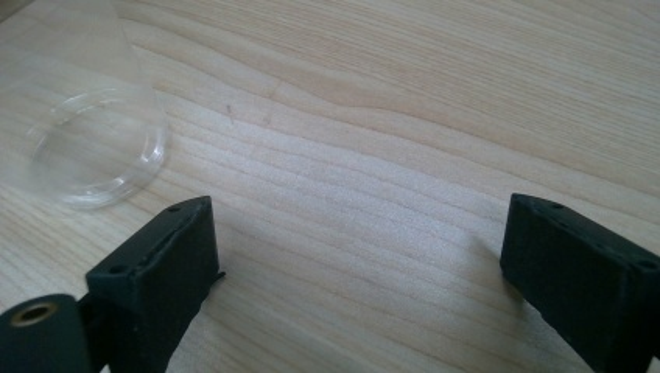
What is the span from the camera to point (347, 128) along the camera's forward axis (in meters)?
0.124

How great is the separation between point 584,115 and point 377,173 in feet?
0.277

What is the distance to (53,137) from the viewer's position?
0.401 feet

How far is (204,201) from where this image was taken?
8.1 cm

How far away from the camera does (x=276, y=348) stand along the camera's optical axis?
89 mm

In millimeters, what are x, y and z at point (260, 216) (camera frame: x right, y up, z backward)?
(-22, -10, -107)

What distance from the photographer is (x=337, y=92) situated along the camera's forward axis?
0.435ft

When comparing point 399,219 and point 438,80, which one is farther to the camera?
point 438,80

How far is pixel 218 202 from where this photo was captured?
0.360ft

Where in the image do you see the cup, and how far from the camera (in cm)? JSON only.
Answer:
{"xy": [94, 148], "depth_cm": 12.0}

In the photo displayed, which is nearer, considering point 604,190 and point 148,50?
point 604,190

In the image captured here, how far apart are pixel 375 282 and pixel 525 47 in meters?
0.123

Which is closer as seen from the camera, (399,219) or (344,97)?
(399,219)

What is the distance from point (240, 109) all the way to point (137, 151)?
0.039 m

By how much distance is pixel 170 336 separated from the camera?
2.51 inches

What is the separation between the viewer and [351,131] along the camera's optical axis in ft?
0.405

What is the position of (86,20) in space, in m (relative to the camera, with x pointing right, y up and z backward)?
(-0.112, 0.076, -0.154)

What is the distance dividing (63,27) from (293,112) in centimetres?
11.8
